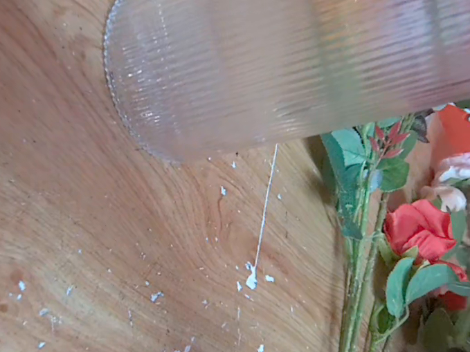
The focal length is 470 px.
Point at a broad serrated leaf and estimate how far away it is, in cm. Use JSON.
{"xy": [432, 276], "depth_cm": 43.3}
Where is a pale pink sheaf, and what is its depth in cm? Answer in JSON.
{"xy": [469, 170], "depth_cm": 53.5}
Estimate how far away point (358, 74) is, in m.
0.162
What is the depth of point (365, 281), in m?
0.419
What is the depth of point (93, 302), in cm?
20.3
